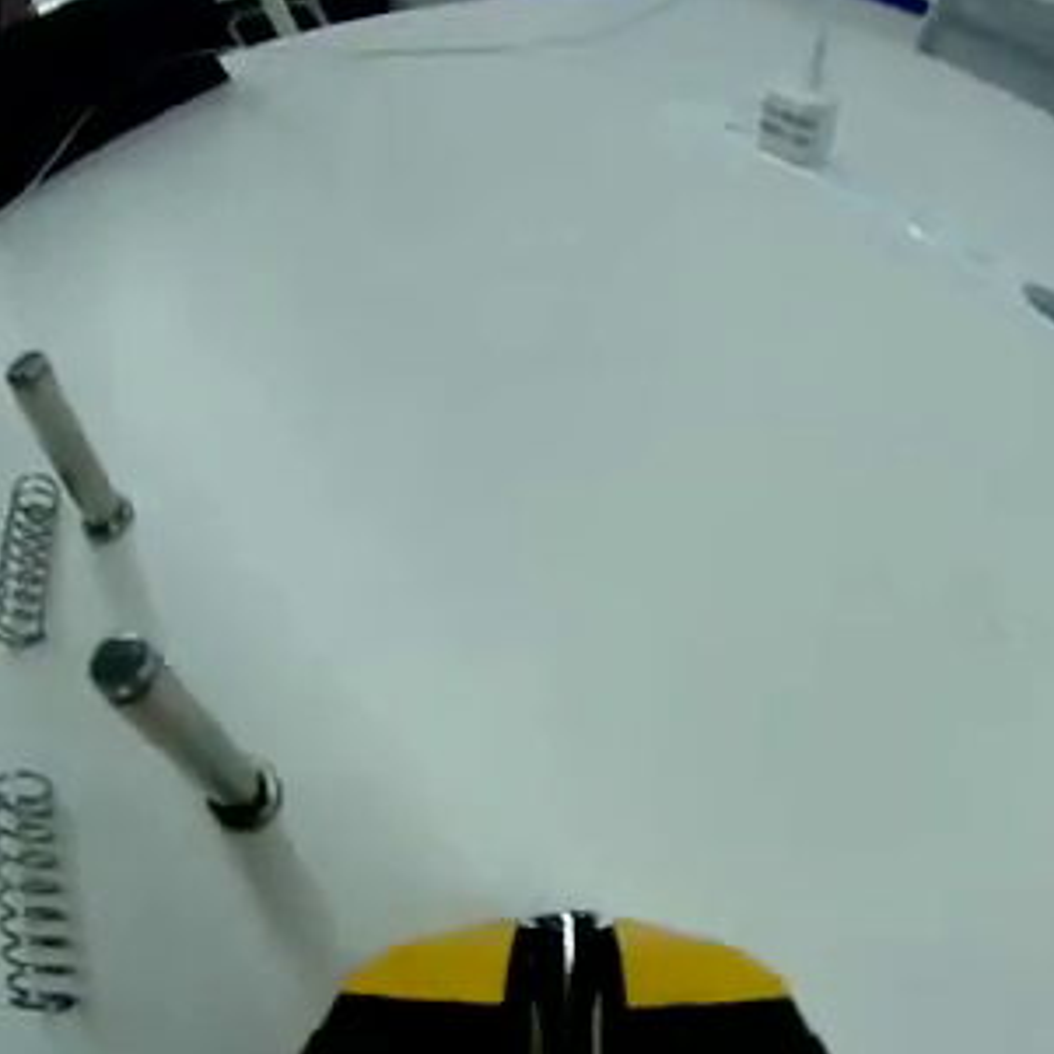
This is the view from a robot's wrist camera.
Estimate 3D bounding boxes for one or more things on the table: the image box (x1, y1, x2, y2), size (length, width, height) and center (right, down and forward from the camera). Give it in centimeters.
metal rod: [91, 634, 284, 830]; [1.4, 1.1, 5.9]; [-5.7, 3.9, 11.6] cm

